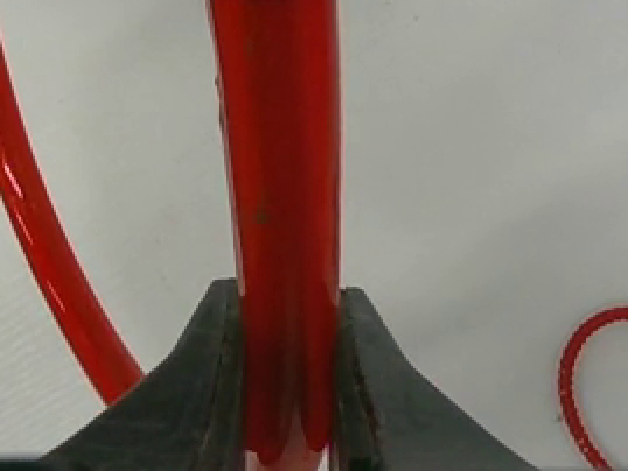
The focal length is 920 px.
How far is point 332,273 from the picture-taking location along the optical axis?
11.6cm

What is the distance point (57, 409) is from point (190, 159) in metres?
0.11

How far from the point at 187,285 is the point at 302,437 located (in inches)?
9.47

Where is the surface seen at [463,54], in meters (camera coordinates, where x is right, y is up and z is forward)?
(0.063, 0.077, 0.387)

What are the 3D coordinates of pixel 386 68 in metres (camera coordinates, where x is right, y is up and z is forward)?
(0.030, 0.071, 0.385)

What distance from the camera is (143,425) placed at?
89mm

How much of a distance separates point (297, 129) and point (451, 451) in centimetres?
3.8

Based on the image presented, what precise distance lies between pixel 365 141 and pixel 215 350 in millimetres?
273

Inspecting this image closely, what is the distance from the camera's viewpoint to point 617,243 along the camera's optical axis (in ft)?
1.21

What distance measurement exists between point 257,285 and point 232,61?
0.101 ft

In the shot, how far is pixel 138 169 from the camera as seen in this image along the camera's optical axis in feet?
1.23

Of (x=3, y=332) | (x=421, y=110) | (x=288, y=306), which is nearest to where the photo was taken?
(x=288, y=306)

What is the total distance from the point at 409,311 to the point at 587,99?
0.12 metres

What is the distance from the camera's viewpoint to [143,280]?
0.36m

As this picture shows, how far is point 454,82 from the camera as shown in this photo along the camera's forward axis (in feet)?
1.26

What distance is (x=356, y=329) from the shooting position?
4.76 inches

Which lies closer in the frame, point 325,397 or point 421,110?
point 325,397

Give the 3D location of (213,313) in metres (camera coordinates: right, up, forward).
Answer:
(-0.014, -0.011, 0.129)

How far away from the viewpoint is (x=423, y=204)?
1.218ft

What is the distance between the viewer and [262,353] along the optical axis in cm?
11.9

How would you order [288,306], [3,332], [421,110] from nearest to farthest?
[288,306]
[3,332]
[421,110]

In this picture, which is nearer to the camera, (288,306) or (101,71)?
(288,306)
